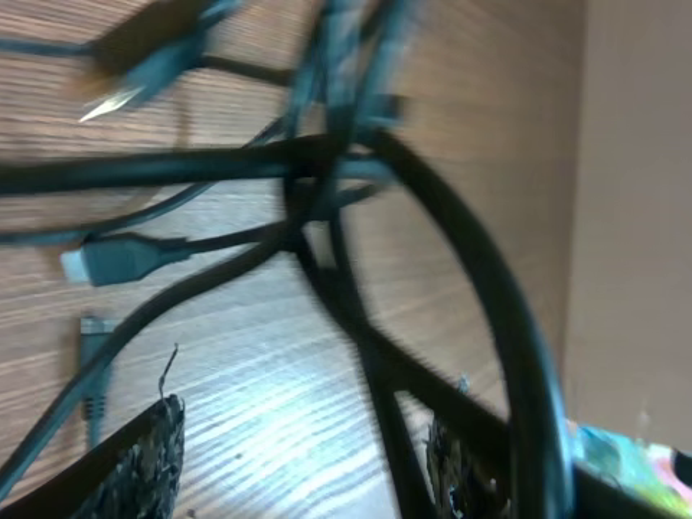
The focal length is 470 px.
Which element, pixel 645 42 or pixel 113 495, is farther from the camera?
pixel 645 42

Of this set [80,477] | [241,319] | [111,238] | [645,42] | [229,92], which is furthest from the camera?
[645,42]

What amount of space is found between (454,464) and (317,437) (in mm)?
264

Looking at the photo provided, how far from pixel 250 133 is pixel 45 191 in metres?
0.111

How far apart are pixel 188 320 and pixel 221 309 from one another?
0.021 metres

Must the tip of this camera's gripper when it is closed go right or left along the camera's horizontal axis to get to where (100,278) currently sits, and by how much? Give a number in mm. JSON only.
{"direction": "left", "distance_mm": 102}

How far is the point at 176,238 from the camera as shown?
228mm

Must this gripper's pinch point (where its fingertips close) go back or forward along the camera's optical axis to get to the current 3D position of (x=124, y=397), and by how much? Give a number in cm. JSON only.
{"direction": "forward", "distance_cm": 12.1}

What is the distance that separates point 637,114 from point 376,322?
520mm

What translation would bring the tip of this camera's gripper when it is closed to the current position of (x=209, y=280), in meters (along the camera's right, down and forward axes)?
(-0.065, -0.023, 0.151)

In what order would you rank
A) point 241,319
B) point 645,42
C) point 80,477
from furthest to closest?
point 645,42, point 241,319, point 80,477

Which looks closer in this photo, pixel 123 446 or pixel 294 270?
pixel 123 446

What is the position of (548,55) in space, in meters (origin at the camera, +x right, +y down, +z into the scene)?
(0.242, -0.246, 0.579)

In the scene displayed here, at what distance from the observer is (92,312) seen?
0.201m

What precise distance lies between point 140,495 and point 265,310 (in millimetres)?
208

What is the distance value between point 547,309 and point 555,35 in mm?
354

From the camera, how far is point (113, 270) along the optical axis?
0.202m

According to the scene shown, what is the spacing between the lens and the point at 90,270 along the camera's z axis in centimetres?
19.7

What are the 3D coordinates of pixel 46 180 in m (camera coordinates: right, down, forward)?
(-0.122, -0.032, 0.181)

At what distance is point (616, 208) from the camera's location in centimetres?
68.3

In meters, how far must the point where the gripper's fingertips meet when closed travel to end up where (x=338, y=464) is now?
0.279

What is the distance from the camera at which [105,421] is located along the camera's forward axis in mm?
209

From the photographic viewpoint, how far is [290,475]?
308 millimetres

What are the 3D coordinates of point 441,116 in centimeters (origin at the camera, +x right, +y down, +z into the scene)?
(8.1, -12.3, 40.8)

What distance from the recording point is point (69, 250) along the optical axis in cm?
19.1

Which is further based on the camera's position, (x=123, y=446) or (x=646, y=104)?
(x=646, y=104)

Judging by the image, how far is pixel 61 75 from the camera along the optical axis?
0.182 meters
